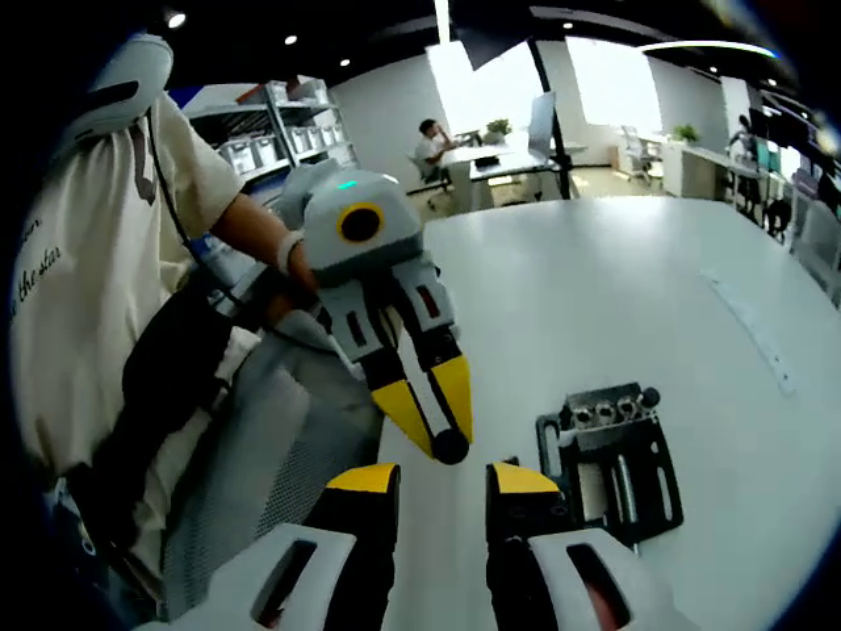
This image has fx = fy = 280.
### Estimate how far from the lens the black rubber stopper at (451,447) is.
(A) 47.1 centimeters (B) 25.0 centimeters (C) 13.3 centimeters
(C)

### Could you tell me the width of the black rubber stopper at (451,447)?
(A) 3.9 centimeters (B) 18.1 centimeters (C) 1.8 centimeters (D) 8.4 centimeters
(C)

